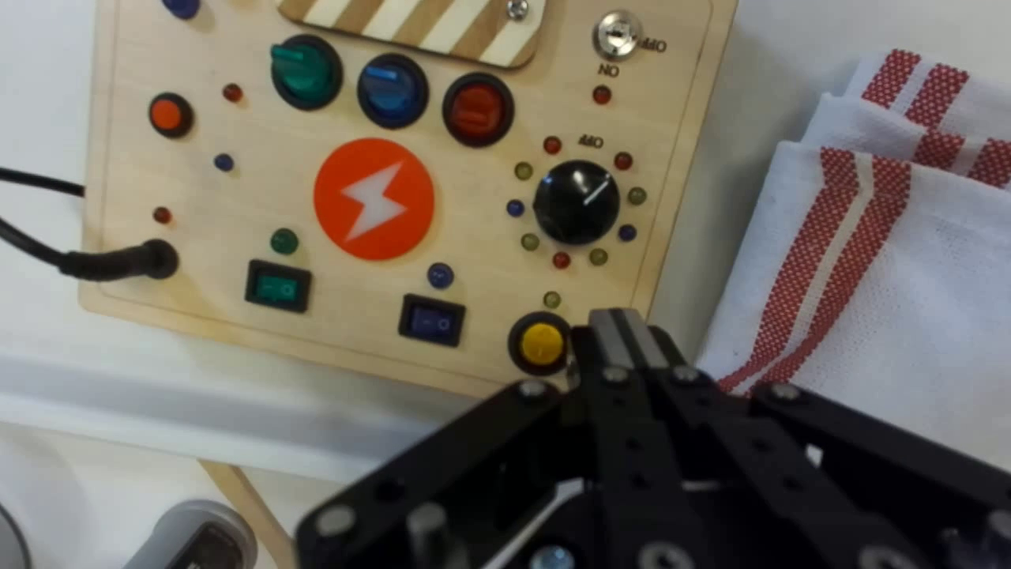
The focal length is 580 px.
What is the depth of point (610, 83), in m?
0.178
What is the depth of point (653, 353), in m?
0.143
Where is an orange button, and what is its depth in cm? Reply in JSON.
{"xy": [167, 114], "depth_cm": 18.6}
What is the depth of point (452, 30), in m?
0.174
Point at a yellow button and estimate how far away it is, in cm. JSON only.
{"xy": [543, 344], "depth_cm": 19.5}
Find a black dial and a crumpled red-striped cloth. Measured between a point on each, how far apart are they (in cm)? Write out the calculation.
Black dial: pixel (578, 201), depth ≈ 17.7 cm
Crumpled red-striped cloth: pixel (884, 261), depth ≈ 17.1 cm
Gap across the image ≈ 9.1 cm
Depth gap = 17.7 - 17.1 = 0.6 cm
Total distance = √(gap across the image² + depth gap²) = √(9.1² + 0.6²) = 9.1 cm
